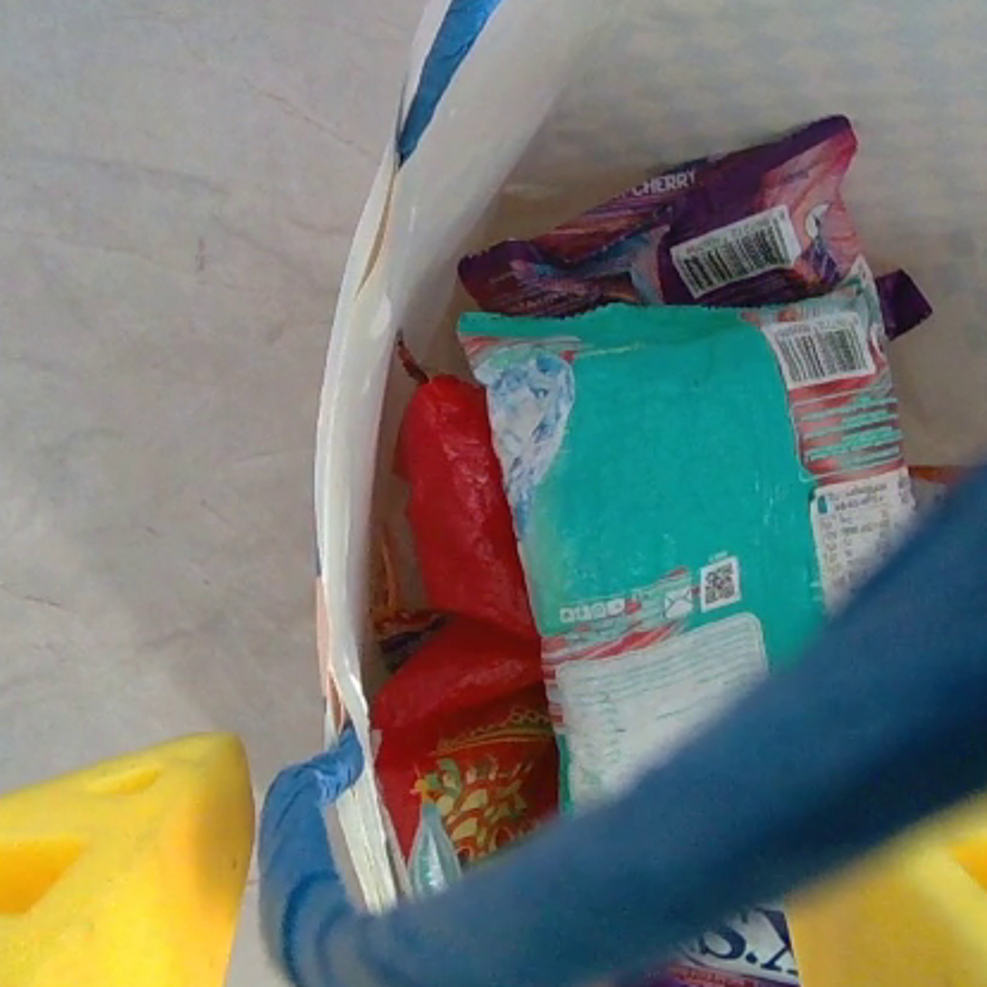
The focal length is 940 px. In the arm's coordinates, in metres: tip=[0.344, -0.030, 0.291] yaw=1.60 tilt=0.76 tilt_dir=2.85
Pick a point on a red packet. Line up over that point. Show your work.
Red packet: at (458, 547)
Where the gripper would land: (297, 705)
Error right in the image ≈ 0.028 m
Error up in the image ≈ 0.042 m
Image right, in the arm's axes = (cos(yaw), sin(yaw)) = (cos(1.60), sin(1.60)) = (-0.029, 1.000)
Image up, in the arm's axes = (-sin(yaw), cos(yaw)) = (-1.000, -0.029)
Move = error right · image right + error up · image up = 0.028 · (-0.029, 1.000) + 0.042 · (-1.000, -0.029) = (-0.043, 0.027) m
Target = tip + move = (0.344, -0.030) + (-0.043, 0.027) = (0.301, -0.003) m
Length of the move = √((-0.043)² + 0.027²) = 0.051 m
Lined up to begin with (within 0.02 m)? 0.051 ≥ 0.02, so no
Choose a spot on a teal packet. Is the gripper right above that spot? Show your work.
Teal packet: at (673, 499)
Where the gripper would land: (297, 705)
Error right in the image ≈ 0.076 m
Error up in the image ≈ 0.052 m
Image right, in the arm's axes = (cos(yaw), sin(yaw)) = (cos(1.60), sin(1.60)) = (-0.029, 1.000)
Image up, in the arm's axes = (-sin(yaw), cos(yaw)) = (-1.000, -0.029)
Move = error right · image right + error up · image up = 0.076 · (-0.029, 1.000) + 0.052 · (-1.000, -0.029) = (-0.054, 0.074) m
Target = tip + move = (0.344, -0.030) + (-0.054, 0.074) = (0.290, 0.044) m
Length of the move = √((-0.054)² + 0.074²) = 0.092 m
Lined up (within 0.02 m)? 0.092 ≥ 0.02, so no
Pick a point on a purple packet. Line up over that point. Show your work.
Purple packet: at (697, 237)
Where the gripper would land: (297, 705)
Error right in the image ≈ 0.100 m
Error up in the image ≈ 0.136 m
Image right, in the arm's axes = (cos(yaw), sin(yaw)) = (cos(1.60), sin(1.60)) = (-0.029, 1.000)
Image up, in the arm's axes = (-sin(yaw), cos(yaw)) = (-1.000, -0.029)
Move = error right · image right + error up · image up = 0.100 · (-0.029, 1.000) + 0.136 · (-1.000, -0.029) = (-0.139, 0.096) m
Target = tip + move = (0.344, -0.030) + (-0.139, 0.096) = (0.205, 0.066) m
Length of the move = √((-0.139)² + 0.096²) = 0.169 m
Lined up to begin with (within 0.02 m)? 0.169 ≥ 0.02, so no
